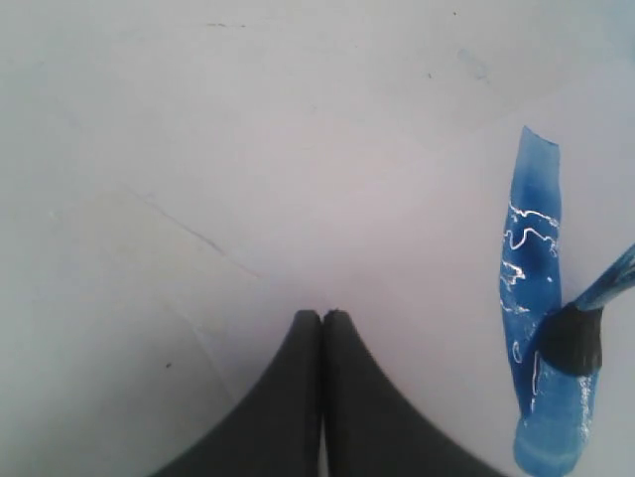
Q1. What is the distance between the camera and the surface at (368, 117)?
A1. 18.0 cm

Q2. Which one is less deep in the scene, the surface at (448, 216) or the surface at (123, 246)?
A2. the surface at (123, 246)

Q3. Nearer to camera: the surface at (248, 420), or the surface at (367, 127)?
A3. the surface at (248, 420)

Q4. What is the depth value of the surface at (349, 384)?
A4. 8.3 cm

Q5. What distance separates the surface at (398, 430) from the camera?
A5. 7.0 cm

Q6. Length of the straight line joining the surface at (398, 430) and the surface at (248, 420)?
A6. 2.2 cm

